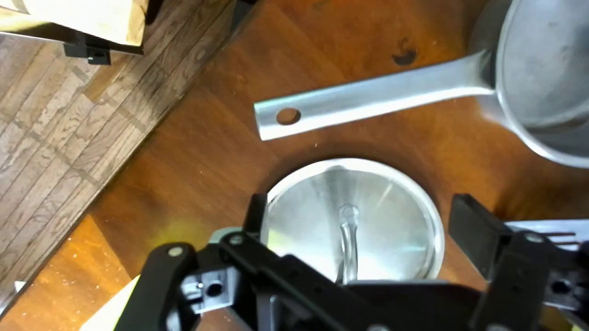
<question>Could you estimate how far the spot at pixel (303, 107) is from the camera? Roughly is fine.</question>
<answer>8 inches</answer>
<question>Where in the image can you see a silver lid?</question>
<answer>(386, 202)</answer>
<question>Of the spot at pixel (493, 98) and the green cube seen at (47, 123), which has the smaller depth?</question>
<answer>I don't see a green cube.</answer>
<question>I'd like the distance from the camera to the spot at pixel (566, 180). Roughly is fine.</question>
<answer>12 inches</answer>
